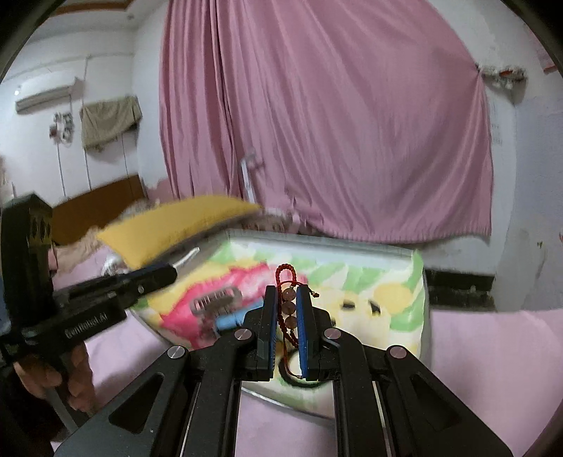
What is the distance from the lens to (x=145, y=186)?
89.12 inches

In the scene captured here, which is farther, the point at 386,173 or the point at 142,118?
the point at 142,118

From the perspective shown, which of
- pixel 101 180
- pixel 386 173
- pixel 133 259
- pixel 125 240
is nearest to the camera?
pixel 133 259

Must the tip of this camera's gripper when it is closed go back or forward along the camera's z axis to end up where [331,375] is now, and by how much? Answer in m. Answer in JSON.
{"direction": "back", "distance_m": 0.065}

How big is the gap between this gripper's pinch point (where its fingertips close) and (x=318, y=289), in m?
0.162

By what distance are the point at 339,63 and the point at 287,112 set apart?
17.54 inches

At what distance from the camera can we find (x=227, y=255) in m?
0.398

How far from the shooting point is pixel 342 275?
0.307 metres

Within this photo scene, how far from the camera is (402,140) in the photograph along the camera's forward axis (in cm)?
92.5

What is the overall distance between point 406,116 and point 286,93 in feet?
2.349

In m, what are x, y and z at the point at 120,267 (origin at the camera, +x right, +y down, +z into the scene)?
(-0.528, 0.098, 0.550)

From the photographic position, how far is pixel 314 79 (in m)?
0.988

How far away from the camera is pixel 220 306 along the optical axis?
0.220 meters

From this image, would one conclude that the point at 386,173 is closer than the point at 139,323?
No

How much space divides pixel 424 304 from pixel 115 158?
113.51 inches

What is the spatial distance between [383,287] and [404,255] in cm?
6.6

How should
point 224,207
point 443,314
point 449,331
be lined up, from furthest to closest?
point 224,207, point 443,314, point 449,331

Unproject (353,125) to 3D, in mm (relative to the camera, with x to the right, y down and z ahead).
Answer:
(380, -609, 1021)

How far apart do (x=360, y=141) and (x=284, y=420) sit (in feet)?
3.976

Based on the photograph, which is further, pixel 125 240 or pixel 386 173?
pixel 386 173

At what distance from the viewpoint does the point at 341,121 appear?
3.424 ft

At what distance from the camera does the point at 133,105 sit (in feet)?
5.742

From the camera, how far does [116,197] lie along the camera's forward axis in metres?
1.920

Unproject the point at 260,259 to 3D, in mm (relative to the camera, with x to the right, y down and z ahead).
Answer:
(-41, 40, 380)

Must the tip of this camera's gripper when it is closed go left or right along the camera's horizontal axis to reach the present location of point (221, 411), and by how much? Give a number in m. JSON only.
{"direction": "left", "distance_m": 0.017}

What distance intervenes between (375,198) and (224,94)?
4.009 feet

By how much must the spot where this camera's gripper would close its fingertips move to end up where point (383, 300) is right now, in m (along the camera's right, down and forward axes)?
(0.123, 0.043, 0.112)
